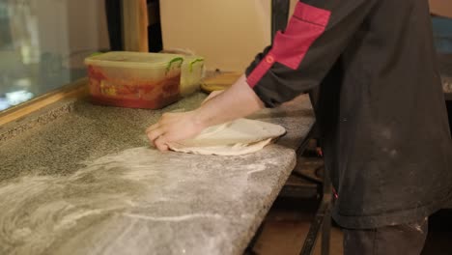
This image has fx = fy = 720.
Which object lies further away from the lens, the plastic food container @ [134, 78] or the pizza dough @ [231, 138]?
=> the plastic food container
